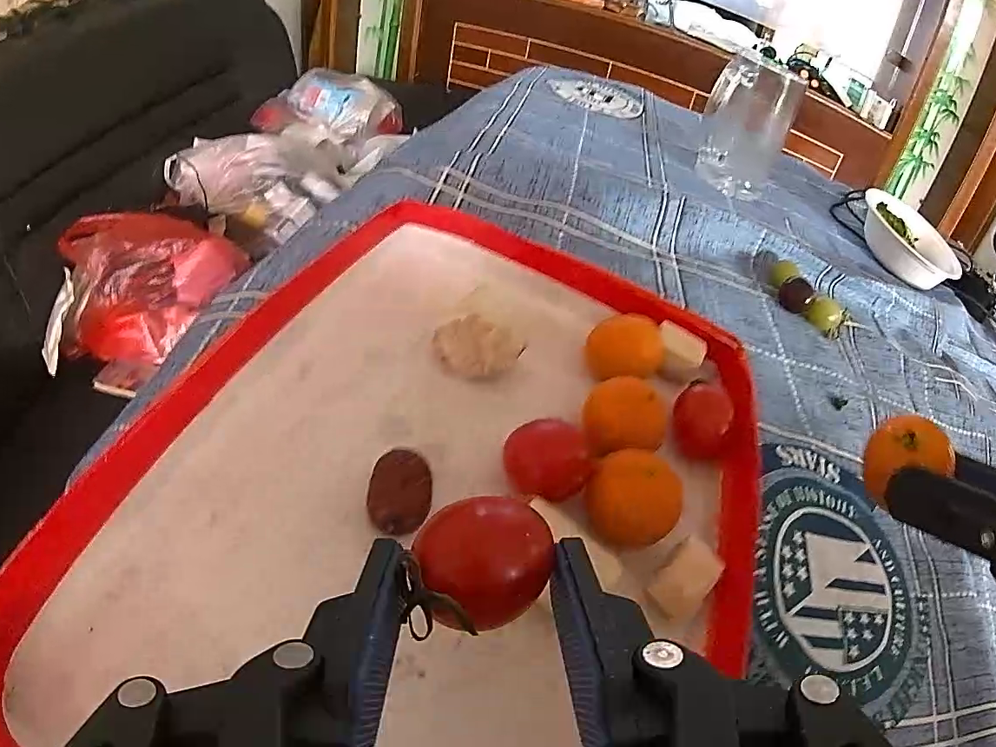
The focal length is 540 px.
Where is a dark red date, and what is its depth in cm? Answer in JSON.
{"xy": [401, 492], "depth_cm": 16.6}
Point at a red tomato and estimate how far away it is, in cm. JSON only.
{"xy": [484, 561], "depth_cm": 10.2}
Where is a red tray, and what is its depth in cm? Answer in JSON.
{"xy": [69, 506], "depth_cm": 12.2}
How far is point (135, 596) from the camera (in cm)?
13.5
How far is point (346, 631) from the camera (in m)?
0.084
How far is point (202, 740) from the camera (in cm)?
6.1
